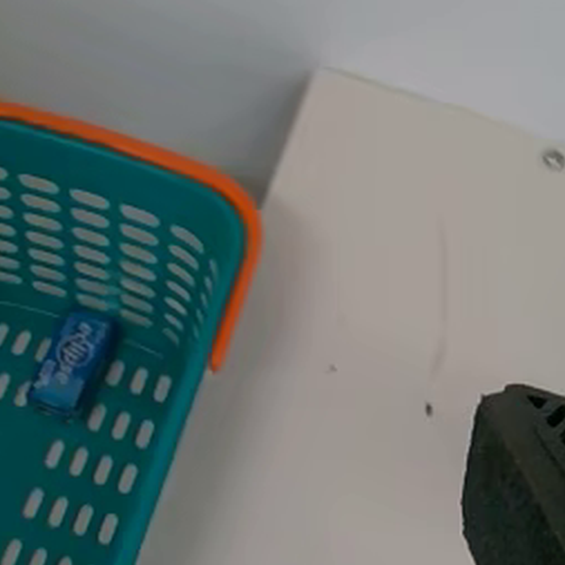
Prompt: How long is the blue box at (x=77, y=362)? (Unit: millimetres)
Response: 80 mm.

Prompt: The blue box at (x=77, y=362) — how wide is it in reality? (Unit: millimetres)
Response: 41 mm, roughly.

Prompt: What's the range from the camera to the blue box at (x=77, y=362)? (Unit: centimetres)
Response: The camera is 61.8 cm from the blue box at (x=77, y=362).

